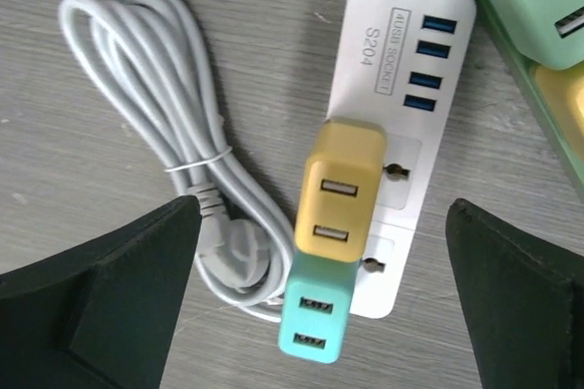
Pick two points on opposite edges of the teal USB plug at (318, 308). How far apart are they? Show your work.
Real size ≈ 2.5 cm
Endpoints: (284, 301), (348, 314)
Size in pixels = √((348 − 284)² + (314 − 301)²) = 65 px
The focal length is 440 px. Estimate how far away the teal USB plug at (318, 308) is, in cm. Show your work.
Depth = focal length × real size / size in pixels = 440 × 2.5 / 65 = 16.9 cm
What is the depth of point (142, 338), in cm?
10.5
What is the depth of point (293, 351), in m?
0.17
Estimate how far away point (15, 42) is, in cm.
22.8
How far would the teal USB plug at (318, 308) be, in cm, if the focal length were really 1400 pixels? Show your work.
Depth = focal length × real size / size in pixels = 1400 × 2.5 / 65 = 53.8 cm
